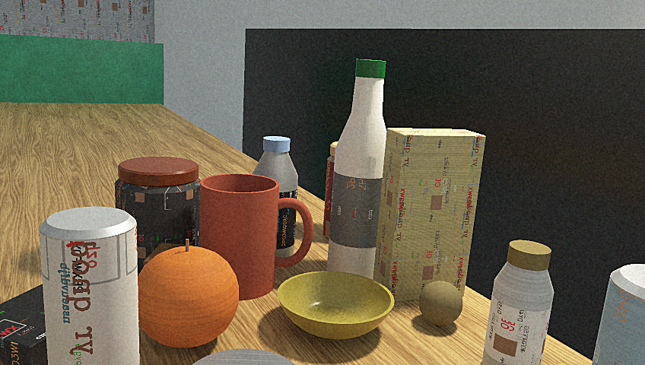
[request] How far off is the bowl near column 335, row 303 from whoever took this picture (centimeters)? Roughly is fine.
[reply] 51 centimeters
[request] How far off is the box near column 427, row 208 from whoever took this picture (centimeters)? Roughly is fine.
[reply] 52 centimeters
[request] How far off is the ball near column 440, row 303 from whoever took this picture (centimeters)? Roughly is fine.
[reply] 48 centimeters
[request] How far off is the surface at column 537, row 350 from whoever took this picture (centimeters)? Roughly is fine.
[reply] 41 centimeters
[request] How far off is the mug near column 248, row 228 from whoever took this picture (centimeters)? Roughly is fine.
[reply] 50 centimeters
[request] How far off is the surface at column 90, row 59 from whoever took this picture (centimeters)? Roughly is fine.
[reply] 185 centimeters
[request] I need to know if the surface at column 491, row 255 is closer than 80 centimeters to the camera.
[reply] no
